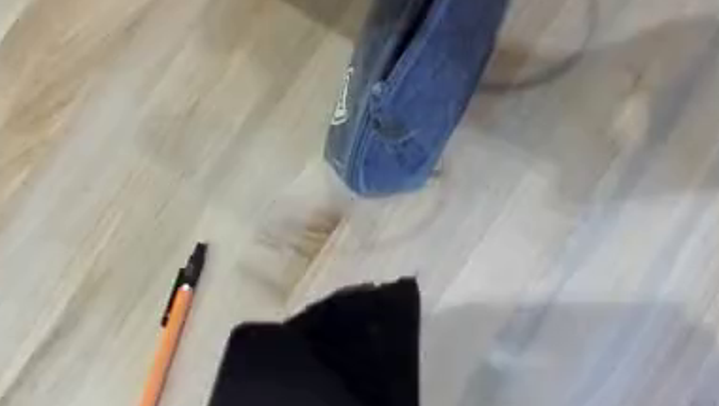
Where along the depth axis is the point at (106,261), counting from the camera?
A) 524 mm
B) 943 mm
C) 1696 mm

A

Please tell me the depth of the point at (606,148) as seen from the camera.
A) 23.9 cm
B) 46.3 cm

B

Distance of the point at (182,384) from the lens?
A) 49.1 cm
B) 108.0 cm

A

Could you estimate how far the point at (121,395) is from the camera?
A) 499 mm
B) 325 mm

A

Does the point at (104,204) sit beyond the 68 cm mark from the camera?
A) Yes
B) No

B

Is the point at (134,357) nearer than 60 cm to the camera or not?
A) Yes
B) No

A

